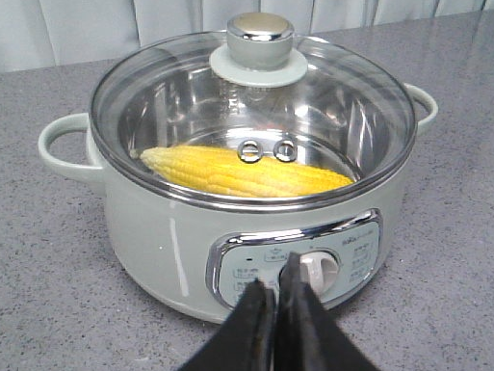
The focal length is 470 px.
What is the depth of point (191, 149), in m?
0.377
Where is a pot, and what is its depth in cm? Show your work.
Pixel: (253, 86)
Edges: (93, 98), (390, 241)
Apparent span = sqrt((390 - 93)**2 + (241 - 98)**2) = 330 px
Actual span ~ 23.8 cm
Depth = focal length * actual span / apparent span = 470 * 23.8 / 330 = 33.9 cm
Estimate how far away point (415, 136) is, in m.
0.327
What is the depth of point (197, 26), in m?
0.713
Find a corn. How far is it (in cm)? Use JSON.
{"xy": [210, 170], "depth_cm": 36.3}
